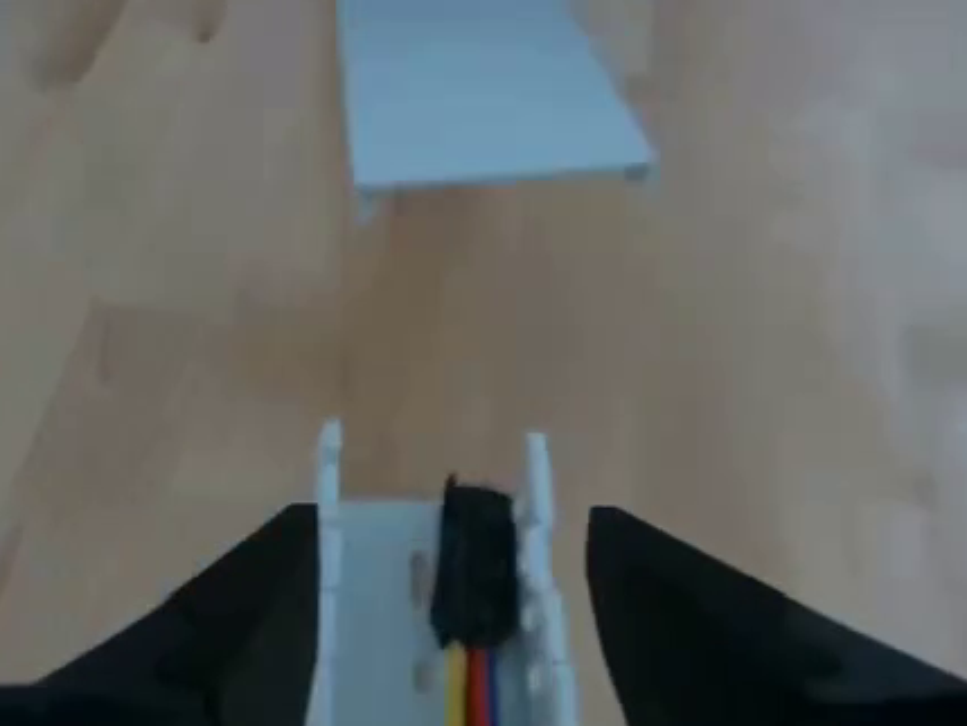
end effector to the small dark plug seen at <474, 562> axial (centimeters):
6.4
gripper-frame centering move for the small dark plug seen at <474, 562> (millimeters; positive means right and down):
+14, +45
